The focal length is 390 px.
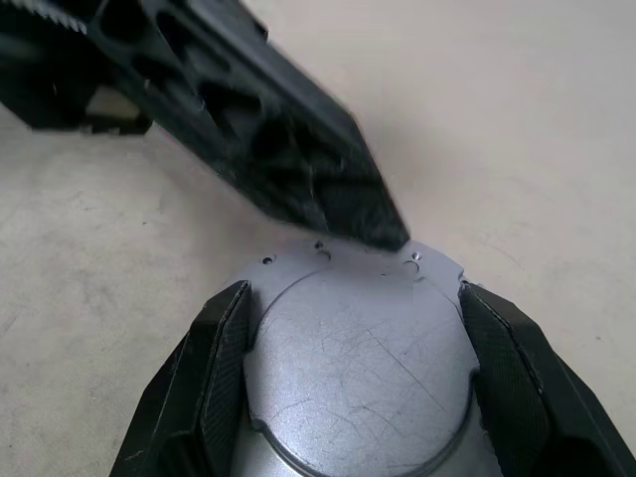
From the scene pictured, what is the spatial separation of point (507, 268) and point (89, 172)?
163 millimetres

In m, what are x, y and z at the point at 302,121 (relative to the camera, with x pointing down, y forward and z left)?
(-0.023, 0.076, 0.002)

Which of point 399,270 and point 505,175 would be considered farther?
point 505,175

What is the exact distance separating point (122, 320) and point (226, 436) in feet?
0.21

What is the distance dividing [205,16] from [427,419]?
91 mm

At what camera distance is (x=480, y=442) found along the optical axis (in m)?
0.08

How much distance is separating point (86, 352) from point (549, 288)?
0.499 ft

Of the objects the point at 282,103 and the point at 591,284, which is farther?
the point at 591,284

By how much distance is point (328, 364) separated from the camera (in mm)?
91

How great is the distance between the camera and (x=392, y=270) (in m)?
0.11

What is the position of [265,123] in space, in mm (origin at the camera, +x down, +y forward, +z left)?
(-23, 80, 10)

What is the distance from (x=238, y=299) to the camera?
0.310 ft

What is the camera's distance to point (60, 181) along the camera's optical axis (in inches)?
5.95

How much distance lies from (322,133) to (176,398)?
55 mm

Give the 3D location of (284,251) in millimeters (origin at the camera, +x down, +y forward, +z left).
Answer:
(4, 113, 8)

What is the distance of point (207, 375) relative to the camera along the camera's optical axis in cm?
7.0

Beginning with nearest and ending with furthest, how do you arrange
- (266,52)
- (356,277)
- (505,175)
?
(266,52), (356,277), (505,175)

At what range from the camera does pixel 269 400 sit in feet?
0.28

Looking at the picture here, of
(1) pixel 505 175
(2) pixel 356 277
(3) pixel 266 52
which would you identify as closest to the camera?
(3) pixel 266 52

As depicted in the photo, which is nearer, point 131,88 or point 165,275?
point 131,88

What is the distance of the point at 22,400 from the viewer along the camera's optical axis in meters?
0.11

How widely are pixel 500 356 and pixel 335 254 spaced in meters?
0.05

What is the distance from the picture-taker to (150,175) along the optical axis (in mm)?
157
